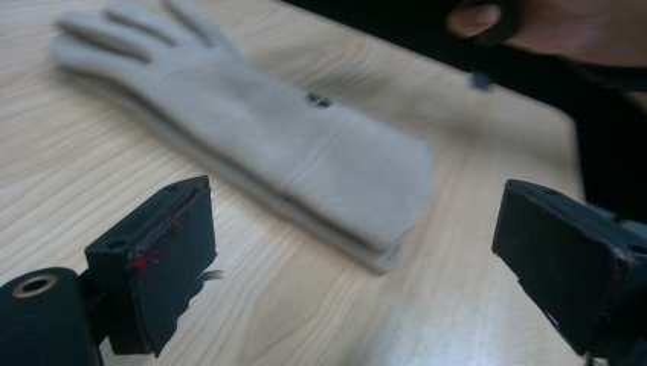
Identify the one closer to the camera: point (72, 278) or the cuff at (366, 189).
Should be point (72, 278).
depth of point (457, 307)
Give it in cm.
Roughly 14.6 centimeters.
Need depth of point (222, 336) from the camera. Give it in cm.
Somewhere near 11.8 centimeters.
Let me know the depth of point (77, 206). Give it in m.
It's about 0.146 meters away.
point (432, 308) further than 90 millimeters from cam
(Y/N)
Y
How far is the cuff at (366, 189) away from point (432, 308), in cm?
Just about 6.3 centimeters.
